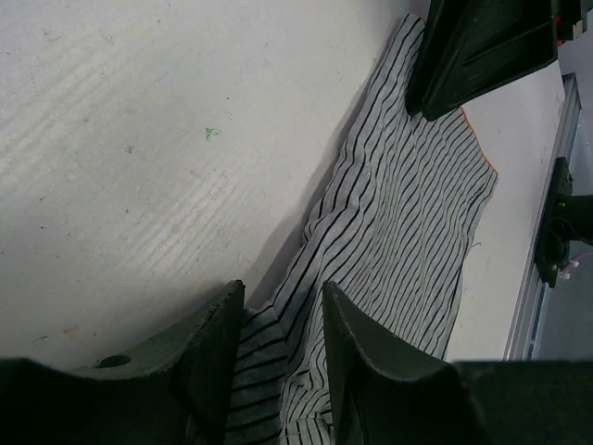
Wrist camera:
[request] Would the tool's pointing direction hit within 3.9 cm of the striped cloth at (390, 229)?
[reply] No
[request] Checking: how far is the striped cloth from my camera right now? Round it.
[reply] 22 cm
